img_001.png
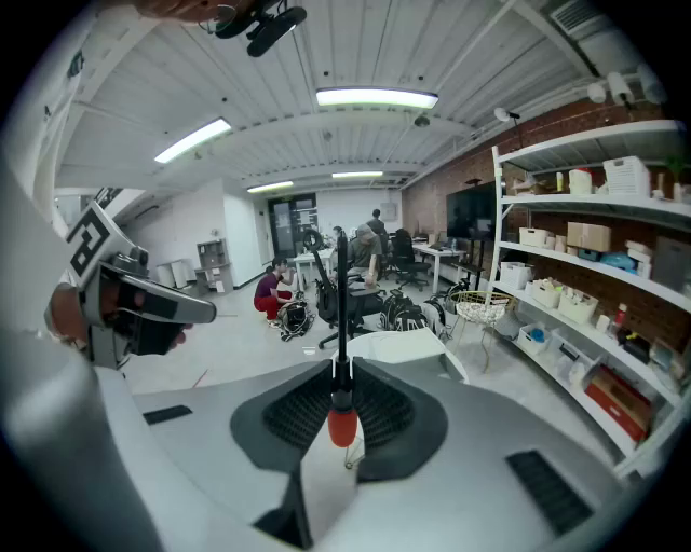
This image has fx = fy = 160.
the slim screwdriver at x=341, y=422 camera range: 0.3 ft
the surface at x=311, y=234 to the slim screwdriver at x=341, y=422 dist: 4.2 ft
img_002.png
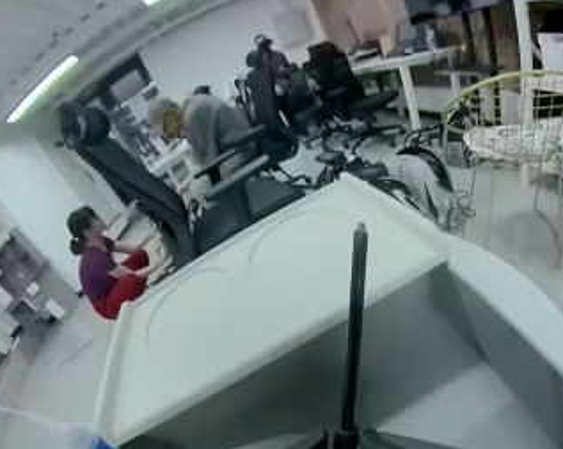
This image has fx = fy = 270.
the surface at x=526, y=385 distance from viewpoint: 0.3 ft
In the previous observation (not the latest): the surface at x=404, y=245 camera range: 10.0 ft
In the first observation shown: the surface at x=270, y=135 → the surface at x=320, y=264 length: 8.0 ft
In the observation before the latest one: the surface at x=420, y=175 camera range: 10.9 ft
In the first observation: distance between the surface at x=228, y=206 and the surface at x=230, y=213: 0.6 ft
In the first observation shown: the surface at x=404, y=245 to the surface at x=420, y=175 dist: 6.4 ft
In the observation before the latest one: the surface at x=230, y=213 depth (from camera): 10.3 ft
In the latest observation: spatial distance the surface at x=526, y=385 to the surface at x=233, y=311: 0.6 ft
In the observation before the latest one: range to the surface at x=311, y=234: 4.2 ft
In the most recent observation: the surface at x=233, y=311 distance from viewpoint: 0.6 ft
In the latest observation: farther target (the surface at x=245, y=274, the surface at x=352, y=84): the surface at x=352, y=84
